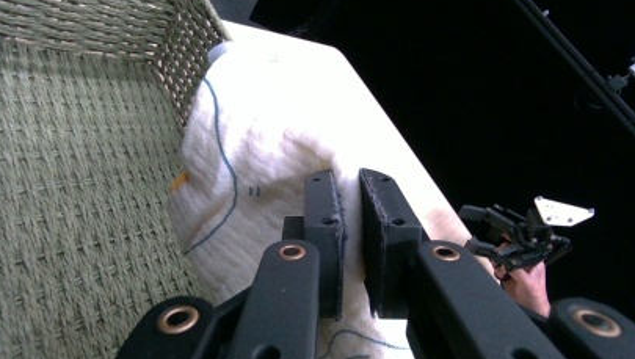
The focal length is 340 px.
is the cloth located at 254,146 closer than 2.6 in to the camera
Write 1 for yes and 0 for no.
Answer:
0
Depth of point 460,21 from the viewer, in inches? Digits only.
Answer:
52
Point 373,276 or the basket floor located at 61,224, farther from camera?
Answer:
basket floor located at 61,224
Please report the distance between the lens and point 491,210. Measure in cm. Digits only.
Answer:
57
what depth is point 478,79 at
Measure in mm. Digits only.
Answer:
1302
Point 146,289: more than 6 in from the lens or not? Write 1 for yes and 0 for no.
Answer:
1
